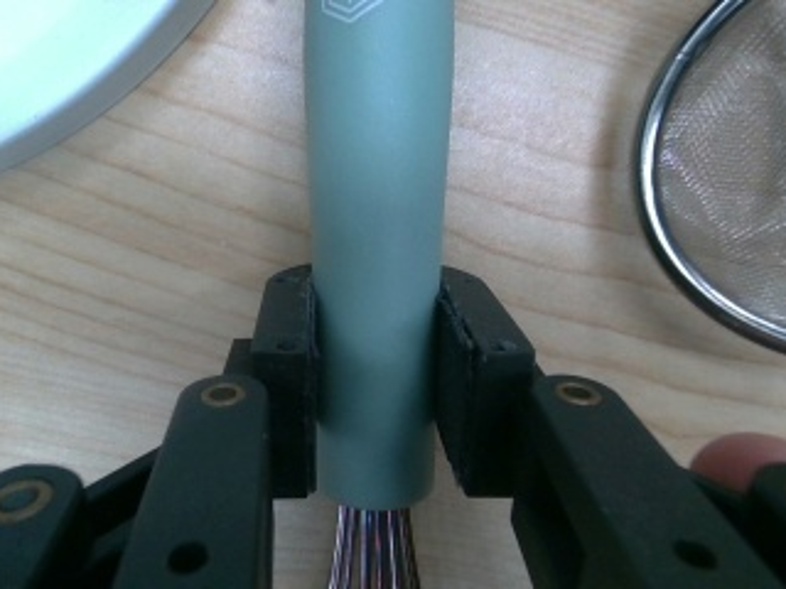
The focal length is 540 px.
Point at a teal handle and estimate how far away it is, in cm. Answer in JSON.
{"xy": [379, 42], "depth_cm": 7.3}
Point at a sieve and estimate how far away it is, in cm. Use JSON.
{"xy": [752, 123], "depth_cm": 10.5}
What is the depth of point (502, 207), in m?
0.107
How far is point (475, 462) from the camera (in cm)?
7.7
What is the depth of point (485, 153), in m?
0.105
